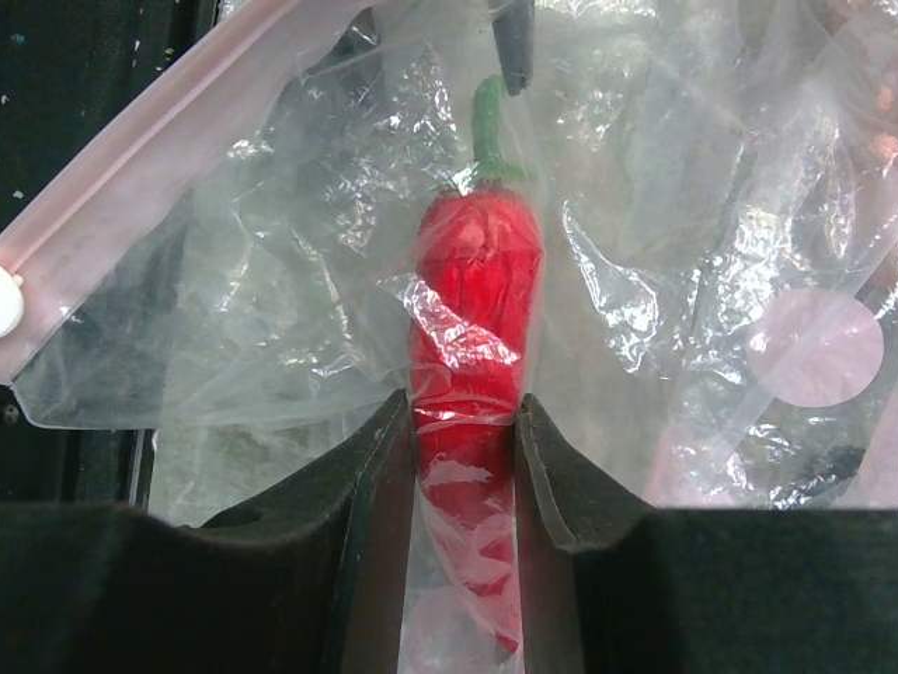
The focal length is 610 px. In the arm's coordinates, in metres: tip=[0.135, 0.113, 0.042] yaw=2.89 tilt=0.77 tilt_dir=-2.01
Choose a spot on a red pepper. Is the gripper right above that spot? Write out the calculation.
Red pepper: at (479, 242)
Going straight down, the gripper lands at: (464, 410)
Gap right in the image ≈ -0.002 m
Gap up in the image ≈ 0.040 m
Image right, in the arm's axes = (cos(yaw), sin(yaw)) = (cos(2.89), sin(2.89)) = (-0.969, 0.249)
Image up, in the arm's axes = (-sin(yaw), cos(yaw)) = (-0.249, -0.969)
Move = gap right × image right + gap up × image up = -0.002 × (-0.969, 0.249) + 0.040 × (-0.249, -0.969) = (-0.008, -0.039) m
Target = tip + move = (0.135, 0.113) + (-0.008, -0.039) = (0.127, 0.074) m
Distance to move = √((-0.008)² + (-0.039)²) = 0.040 m
Lined up (within 0.02 m)? 0.040 ≥ 0.02, so no
